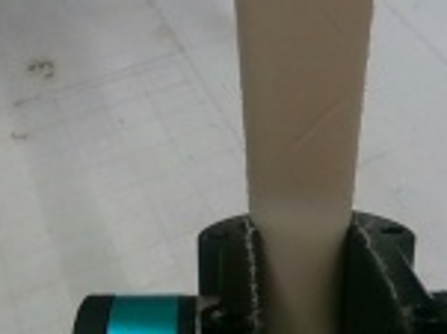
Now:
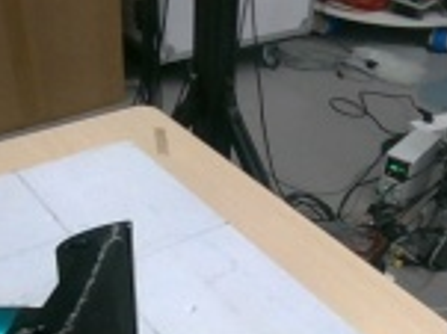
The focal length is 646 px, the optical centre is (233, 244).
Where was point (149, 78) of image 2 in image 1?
out of view
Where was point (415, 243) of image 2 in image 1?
out of view
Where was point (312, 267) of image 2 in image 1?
out of view
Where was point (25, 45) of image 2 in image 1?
out of view
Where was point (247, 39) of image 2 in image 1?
out of view
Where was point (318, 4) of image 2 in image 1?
out of view
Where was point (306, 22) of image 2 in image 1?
out of view
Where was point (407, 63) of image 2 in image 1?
out of view
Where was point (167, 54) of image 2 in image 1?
out of view
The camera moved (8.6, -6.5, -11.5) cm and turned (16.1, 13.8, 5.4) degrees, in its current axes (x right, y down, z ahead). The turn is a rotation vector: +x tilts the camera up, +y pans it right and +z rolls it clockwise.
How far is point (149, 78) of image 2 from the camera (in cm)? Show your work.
In image 1: out of view, so can't triangulate
Estimated depth ≈ 155.1 cm
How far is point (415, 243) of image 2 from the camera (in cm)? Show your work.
In image 1: out of view, so can't triangulate
Estimated depth ≈ 167.1 cm
